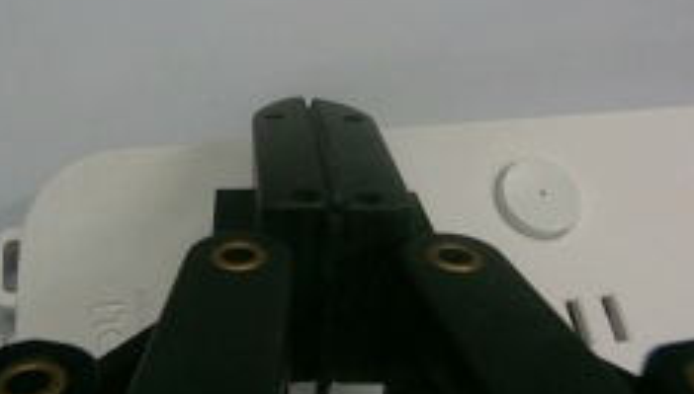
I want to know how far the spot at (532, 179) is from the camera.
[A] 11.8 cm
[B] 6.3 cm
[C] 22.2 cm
A

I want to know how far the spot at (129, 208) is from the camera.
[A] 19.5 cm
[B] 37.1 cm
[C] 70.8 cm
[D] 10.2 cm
D

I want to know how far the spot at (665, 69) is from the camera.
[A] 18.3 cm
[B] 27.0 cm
A

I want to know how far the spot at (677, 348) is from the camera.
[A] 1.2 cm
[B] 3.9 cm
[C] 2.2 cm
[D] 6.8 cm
D

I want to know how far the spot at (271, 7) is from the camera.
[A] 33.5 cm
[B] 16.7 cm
B

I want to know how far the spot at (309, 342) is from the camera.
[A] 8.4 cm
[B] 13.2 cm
A

